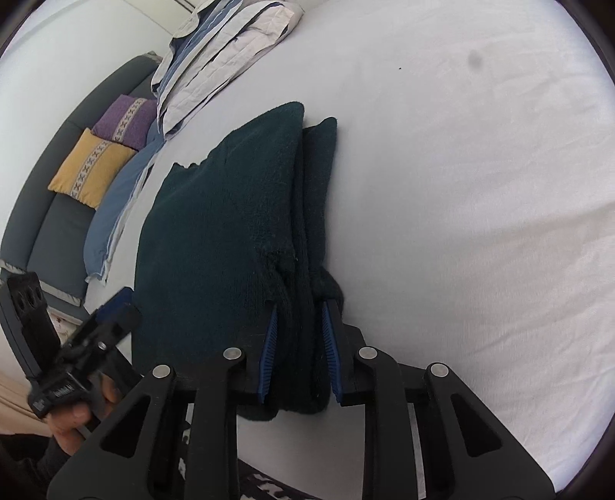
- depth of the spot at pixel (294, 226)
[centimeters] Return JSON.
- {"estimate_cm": 14.3}
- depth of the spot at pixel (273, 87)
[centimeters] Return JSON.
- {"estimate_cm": 34.6}
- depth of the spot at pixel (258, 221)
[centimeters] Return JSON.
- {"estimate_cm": 14.0}
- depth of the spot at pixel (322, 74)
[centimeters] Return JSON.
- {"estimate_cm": 26.8}
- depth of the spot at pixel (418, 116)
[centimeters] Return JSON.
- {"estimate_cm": 14.5}
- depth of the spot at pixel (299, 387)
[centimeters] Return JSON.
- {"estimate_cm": 10.6}
